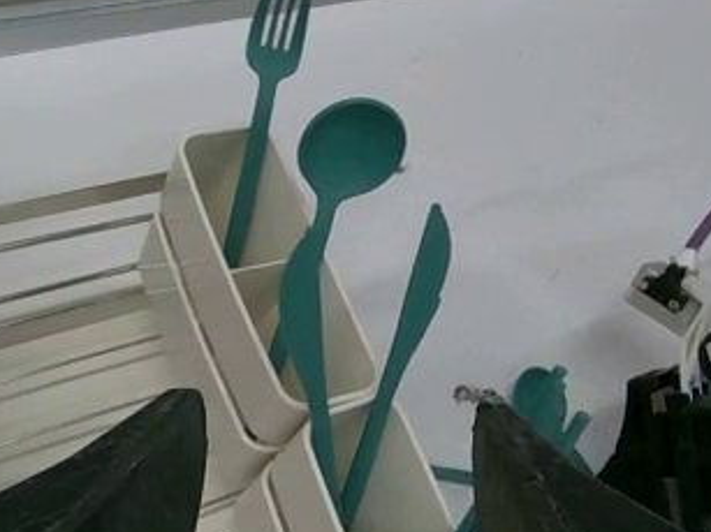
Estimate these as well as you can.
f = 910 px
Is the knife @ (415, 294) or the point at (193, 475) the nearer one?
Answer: The point at (193, 475)
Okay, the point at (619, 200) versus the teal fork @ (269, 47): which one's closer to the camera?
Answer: The teal fork @ (269, 47)
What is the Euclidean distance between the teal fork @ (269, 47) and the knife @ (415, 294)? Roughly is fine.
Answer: 13 cm
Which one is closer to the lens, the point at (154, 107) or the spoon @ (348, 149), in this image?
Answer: The spoon @ (348, 149)
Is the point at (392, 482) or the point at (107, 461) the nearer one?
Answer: The point at (107, 461)
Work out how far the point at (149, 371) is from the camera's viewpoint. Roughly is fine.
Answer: 49 cm
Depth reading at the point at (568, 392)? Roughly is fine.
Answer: 58 cm
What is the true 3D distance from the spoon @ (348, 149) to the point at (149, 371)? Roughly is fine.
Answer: 20 cm
